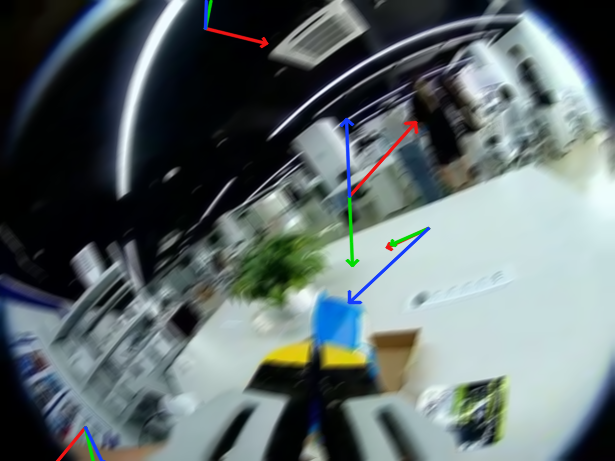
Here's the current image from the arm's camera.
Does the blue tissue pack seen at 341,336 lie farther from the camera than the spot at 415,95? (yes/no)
no
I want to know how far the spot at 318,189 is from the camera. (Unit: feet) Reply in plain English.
The spot at 318,189 is at a depth of 18.6 feet.
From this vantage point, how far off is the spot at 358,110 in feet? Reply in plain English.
From where the picture was taken, the spot at 358,110 is about 16.2 feet away.
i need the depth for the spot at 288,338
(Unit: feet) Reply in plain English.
The estimated depth of the spot at 288,338 from the camera is 2.2 feet.
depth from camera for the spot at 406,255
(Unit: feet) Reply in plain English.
The picture puts the spot at 406,255 at a depth of 2.1 feet.
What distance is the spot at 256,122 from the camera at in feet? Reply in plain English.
The spot at 256,122 has a depth from the camera of 10.3 feet.
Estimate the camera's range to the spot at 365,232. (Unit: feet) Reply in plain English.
From where the picture was taken, the spot at 365,232 is about 3.5 feet away.
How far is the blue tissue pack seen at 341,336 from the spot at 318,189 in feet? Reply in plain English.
The blue tissue pack seen at 341,336 and the spot at 318,189 sit about 19.0 feet from each other.
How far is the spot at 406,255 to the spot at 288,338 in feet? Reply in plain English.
In the real scene, the spot at 406,255 and the spot at 288,338 are separated by 1.7 feet, point to point.
